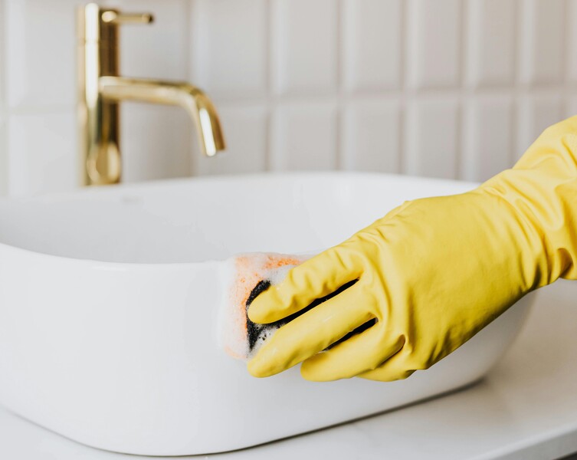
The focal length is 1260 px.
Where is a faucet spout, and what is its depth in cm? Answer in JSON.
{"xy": [172, 97], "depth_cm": 120.1}
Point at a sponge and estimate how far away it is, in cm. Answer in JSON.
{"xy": [247, 291], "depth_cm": 78.7}
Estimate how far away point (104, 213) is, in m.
1.133
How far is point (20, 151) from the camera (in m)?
1.317
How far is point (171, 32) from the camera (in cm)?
143.2
